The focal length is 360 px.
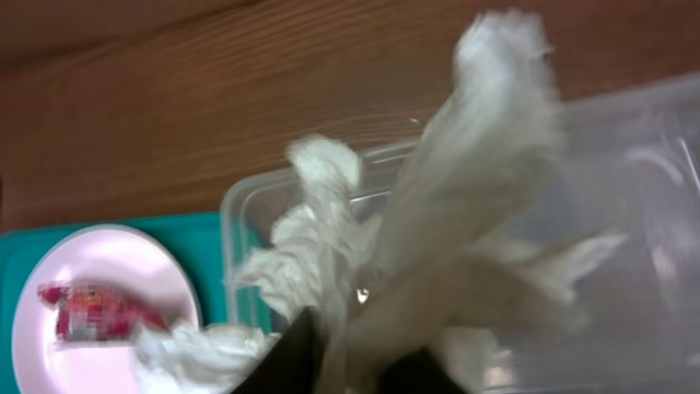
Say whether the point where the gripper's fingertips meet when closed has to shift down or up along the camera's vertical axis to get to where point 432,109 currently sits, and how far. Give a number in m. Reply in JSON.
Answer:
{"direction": "up", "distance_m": 0.105}

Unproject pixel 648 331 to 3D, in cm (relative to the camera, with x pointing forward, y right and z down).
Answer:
(24.0, 20.5, 9.2)

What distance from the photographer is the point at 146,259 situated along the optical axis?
0.322m

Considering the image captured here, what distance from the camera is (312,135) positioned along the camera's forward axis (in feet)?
1.017

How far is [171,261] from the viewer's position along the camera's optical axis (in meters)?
0.310

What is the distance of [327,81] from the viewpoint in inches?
12.31

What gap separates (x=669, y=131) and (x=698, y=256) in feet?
0.282

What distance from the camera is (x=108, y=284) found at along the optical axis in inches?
12.86

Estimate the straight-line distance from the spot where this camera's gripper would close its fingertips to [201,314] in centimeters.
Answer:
25.8

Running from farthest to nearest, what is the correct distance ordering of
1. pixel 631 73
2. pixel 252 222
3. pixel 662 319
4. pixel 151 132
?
pixel 151 132
pixel 631 73
pixel 662 319
pixel 252 222

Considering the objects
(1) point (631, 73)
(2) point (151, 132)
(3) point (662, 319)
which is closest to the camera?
(3) point (662, 319)

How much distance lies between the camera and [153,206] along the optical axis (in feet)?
1.098

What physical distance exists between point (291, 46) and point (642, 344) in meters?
0.356

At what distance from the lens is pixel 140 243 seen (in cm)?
31.9

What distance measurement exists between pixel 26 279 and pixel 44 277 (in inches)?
1.70

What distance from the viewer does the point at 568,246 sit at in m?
0.250

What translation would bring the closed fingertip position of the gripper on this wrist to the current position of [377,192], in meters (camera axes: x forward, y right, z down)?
(0.184, 0.024, -0.038)

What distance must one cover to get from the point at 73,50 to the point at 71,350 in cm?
30.1

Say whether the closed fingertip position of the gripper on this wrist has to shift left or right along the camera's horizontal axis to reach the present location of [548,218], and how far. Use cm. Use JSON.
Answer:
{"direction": "right", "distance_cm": 14.6}

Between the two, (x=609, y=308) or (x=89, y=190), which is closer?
(x=609, y=308)

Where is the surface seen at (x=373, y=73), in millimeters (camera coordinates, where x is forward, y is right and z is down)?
(305, 23, -104)

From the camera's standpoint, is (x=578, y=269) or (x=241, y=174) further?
(x=241, y=174)

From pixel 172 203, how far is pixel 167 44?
0.523 ft

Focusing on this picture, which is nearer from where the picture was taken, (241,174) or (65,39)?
(241,174)

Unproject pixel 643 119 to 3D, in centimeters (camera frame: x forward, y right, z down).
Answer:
(25.4, 21.4, -5.5)

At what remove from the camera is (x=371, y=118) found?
11.85 inches

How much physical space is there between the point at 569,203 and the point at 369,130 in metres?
0.161
